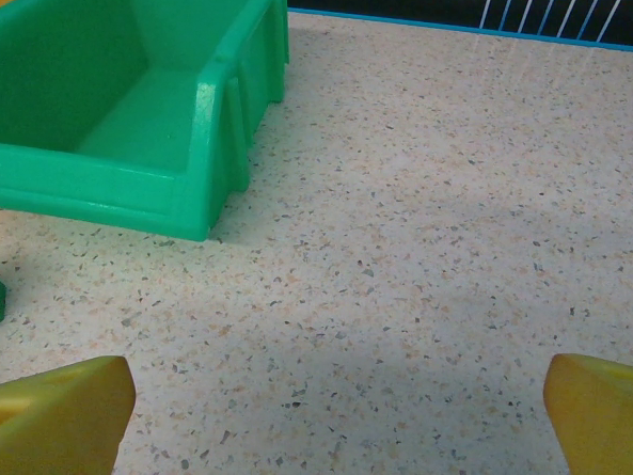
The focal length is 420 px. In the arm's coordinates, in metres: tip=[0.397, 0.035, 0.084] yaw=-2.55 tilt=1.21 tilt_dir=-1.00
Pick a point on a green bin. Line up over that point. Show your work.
Green bin: pixel (149, 135)
Spot straight below the gripper: (327, 463)
Error right in the picture ≈ -0.112 m
Error up in the picture ≈ 0.179 m
Picture right, in the arm's axes = (cos(yaw), sin(yaw)) = (cos(-2.55), sin(-2.55)) = (-0.830, -0.558)
Picture up, in the arm's axes = (-sin(yaw), cos(yaw)) = (0.558, -0.830)
Move = error right × picture right + error up × picture up = -0.112 × (-0.830, -0.558) + 0.179 × (0.558, -0.830) = (0.193, -0.086) m
New position = tip + move = (0.397, 0.035) + (0.193, -0.086) = (0.590, -0.051) m
Distance to move = √(0.193² + (-0.086)²) = 0.211 m
Lined up to begin with (within 0.02 m)? 0.211 ≥ 0.02, so no
